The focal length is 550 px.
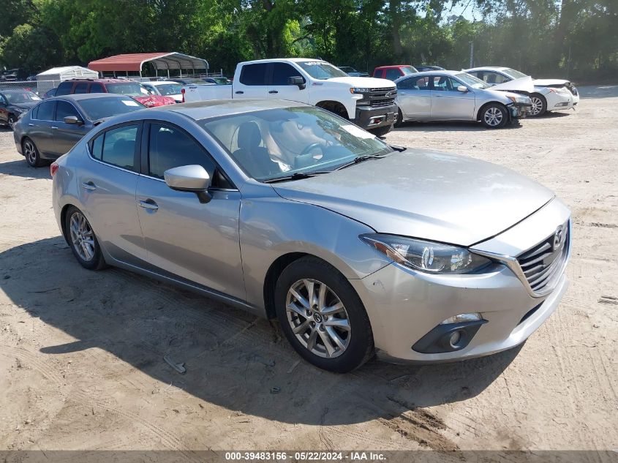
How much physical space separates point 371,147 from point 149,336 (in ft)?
7.92

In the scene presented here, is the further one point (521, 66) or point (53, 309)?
point (521, 66)

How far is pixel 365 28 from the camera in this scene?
4175cm

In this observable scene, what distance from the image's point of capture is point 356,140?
4.82 metres

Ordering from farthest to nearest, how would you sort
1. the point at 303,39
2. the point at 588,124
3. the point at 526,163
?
the point at 303,39 → the point at 588,124 → the point at 526,163

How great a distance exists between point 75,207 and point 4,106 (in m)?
19.4

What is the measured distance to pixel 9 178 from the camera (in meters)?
11.4

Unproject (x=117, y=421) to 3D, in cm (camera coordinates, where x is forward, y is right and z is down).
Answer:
(326, -114, 113)

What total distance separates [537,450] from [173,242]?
2.90 m

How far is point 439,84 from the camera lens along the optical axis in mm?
15758

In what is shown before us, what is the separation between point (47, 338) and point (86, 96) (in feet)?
28.7

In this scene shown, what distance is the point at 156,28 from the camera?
49.7 meters

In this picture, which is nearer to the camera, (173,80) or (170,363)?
(170,363)

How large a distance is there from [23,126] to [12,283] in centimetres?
839

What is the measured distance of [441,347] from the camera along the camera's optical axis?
3109 millimetres

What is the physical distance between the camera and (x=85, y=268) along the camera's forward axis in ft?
18.7

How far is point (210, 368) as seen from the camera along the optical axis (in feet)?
12.3

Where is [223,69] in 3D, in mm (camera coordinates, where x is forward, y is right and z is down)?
(48312, -7524, -14212)

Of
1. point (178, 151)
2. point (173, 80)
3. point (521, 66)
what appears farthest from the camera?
point (521, 66)

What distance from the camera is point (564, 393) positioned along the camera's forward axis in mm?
3207

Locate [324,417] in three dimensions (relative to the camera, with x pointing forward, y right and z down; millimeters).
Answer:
(3162, 88, 1069)

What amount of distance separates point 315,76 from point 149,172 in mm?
10215

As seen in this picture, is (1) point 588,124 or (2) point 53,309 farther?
(1) point 588,124
